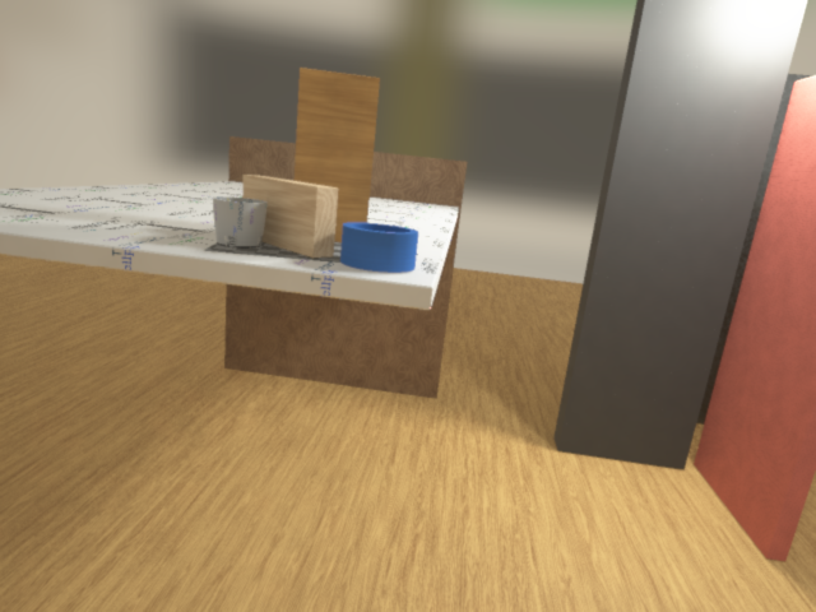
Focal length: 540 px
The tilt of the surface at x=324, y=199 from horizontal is 90°.
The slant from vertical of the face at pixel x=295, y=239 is 0°.
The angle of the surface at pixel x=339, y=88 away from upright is 0°.
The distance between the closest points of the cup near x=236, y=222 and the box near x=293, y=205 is 0.008 m.
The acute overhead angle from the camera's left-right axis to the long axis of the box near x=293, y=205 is 44°.
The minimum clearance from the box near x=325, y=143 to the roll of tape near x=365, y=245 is 0.116 m.
